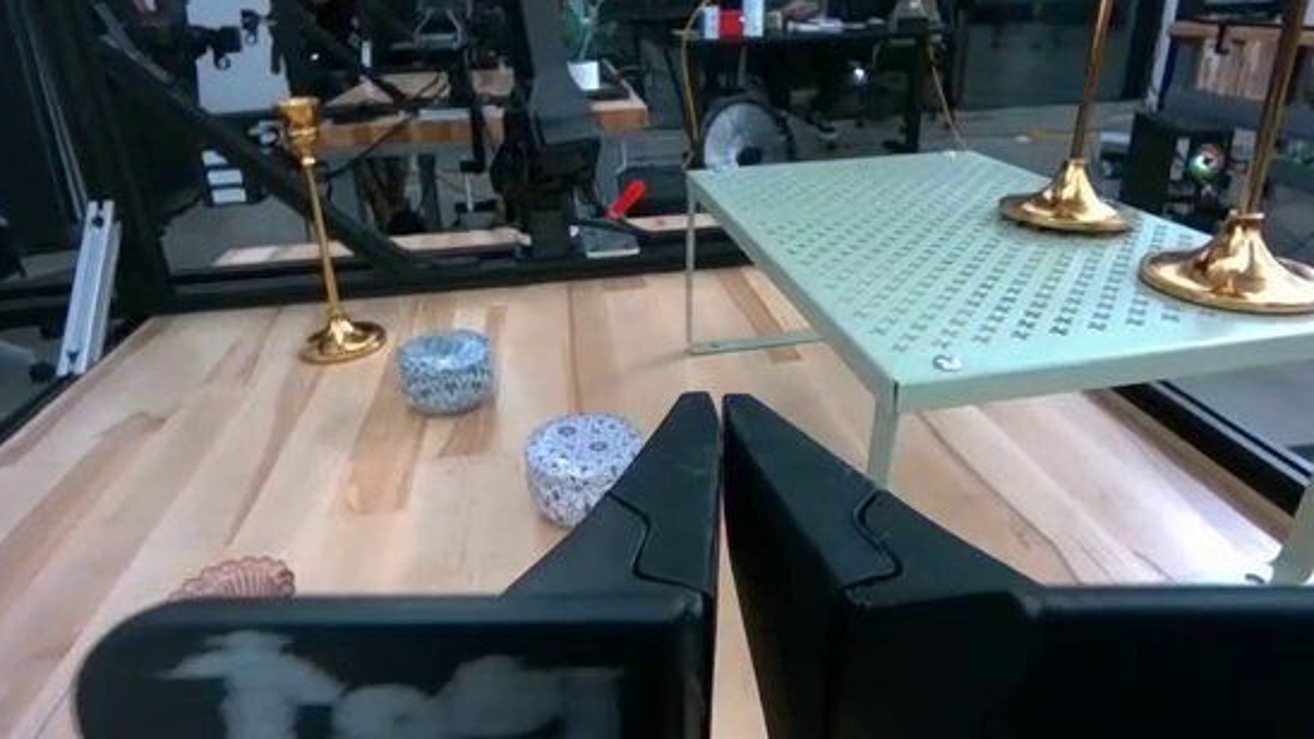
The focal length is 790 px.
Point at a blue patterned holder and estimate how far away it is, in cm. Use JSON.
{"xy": [447, 358], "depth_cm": 51.2}
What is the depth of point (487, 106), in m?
1.666
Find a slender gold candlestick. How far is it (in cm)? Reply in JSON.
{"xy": [344, 341], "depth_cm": 61.9}
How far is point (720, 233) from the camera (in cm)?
79.6
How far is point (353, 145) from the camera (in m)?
1.634
